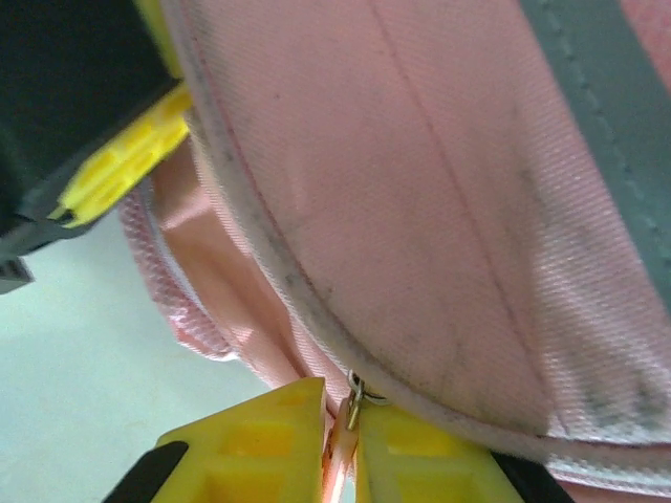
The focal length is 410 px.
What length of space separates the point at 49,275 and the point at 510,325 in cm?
31.3

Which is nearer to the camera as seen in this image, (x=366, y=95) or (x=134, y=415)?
(x=366, y=95)

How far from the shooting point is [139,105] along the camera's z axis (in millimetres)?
73

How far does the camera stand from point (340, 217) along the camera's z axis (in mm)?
69

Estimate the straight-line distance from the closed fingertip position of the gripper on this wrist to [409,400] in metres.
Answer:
0.032

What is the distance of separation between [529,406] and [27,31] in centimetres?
10.1

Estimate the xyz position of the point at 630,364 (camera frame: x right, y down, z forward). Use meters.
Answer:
(0.042, 0.016, 0.058)

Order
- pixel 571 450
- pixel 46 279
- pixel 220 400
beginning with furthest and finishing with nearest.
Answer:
1. pixel 46 279
2. pixel 220 400
3. pixel 571 450

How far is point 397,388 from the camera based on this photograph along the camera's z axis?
6.6cm

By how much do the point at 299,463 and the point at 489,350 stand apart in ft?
0.110

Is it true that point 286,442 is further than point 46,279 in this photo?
No

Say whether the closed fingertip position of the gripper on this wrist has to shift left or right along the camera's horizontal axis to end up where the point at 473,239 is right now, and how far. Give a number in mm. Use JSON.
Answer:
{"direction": "right", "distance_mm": 21}

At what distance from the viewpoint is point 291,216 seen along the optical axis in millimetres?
68

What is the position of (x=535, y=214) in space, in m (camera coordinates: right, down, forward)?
(0.031, -0.006, 0.062)

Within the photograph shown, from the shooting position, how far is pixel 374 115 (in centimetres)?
6.8

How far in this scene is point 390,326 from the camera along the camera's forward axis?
0.221 ft

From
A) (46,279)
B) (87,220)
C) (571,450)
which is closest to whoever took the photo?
(571,450)

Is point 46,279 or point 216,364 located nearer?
point 216,364

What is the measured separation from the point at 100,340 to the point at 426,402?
0.848 feet

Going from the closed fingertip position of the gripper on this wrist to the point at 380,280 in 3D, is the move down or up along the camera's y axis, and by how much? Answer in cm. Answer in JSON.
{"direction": "up", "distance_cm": 2.9}

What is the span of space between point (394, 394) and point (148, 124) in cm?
6.6

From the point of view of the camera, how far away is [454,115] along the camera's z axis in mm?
66

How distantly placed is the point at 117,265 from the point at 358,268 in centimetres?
23.4

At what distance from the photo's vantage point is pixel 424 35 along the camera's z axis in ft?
0.216

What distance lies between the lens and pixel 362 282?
0.223 feet

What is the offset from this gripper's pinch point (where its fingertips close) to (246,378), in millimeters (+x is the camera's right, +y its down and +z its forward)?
(-47, 33, 123)

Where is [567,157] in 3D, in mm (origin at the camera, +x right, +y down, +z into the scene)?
(34, -14, 60)
